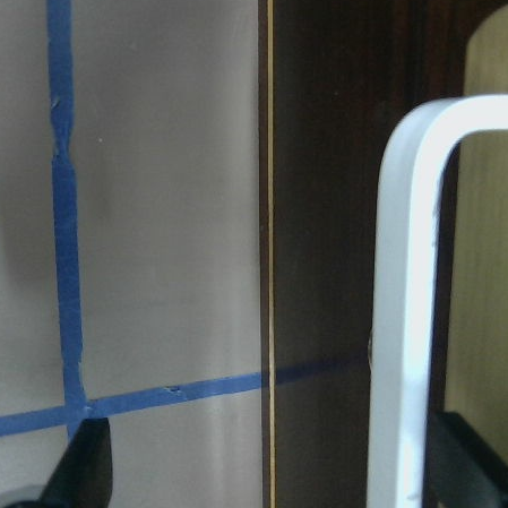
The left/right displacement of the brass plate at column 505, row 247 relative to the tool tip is 2 inches to the right.
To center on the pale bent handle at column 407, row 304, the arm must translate right.
